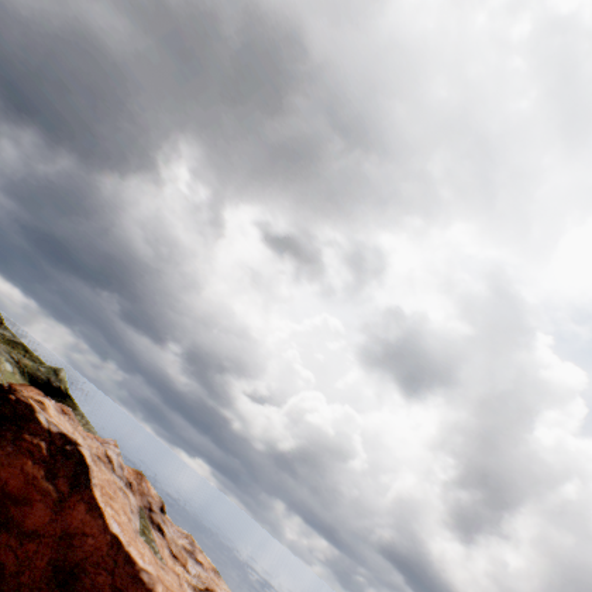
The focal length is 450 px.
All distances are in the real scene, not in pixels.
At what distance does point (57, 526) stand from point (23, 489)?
12.8ft

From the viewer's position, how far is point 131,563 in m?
35.3

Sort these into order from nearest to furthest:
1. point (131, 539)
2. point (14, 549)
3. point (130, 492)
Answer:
point (14, 549) → point (131, 539) → point (130, 492)

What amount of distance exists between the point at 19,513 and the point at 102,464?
12.0m

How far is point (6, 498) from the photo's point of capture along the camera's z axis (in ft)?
112

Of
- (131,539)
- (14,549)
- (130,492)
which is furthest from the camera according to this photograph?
(130,492)

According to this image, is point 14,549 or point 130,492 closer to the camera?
point 14,549

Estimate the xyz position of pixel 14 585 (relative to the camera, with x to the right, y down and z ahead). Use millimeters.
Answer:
(-17963, 19037, 30461)

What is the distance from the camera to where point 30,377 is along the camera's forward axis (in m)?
56.4

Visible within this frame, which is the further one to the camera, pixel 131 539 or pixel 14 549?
pixel 131 539

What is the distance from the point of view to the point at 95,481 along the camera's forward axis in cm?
3675

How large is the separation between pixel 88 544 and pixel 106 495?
5.77 m

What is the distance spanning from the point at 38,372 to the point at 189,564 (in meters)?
29.3

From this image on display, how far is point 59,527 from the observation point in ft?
110

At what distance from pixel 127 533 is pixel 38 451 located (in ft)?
31.1

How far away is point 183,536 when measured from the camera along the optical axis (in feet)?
179

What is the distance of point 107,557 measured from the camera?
34.3 metres

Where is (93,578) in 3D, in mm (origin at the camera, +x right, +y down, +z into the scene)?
(-14481, 20878, 33610)

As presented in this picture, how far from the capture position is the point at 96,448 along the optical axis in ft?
152

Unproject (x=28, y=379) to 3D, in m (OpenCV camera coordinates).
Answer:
(-30.34, 10.18, 55.73)

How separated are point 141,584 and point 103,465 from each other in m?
14.0

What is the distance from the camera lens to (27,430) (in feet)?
124

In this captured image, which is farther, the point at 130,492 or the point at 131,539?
the point at 130,492
